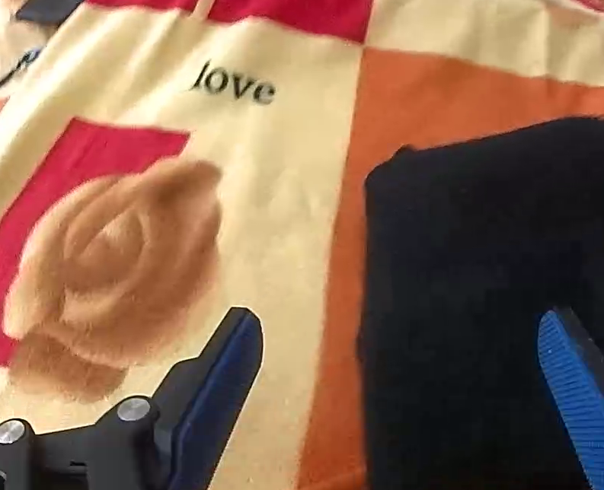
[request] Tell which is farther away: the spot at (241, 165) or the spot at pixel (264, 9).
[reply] the spot at pixel (264, 9)
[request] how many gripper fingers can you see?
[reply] Two fingers
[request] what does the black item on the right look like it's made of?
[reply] Some kind of fabric
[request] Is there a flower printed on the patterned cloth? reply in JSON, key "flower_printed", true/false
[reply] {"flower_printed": true}
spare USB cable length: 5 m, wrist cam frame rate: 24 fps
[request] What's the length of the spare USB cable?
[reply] The spare USB cable is 5 m long.
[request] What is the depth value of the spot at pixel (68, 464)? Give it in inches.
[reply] 2.7 inches
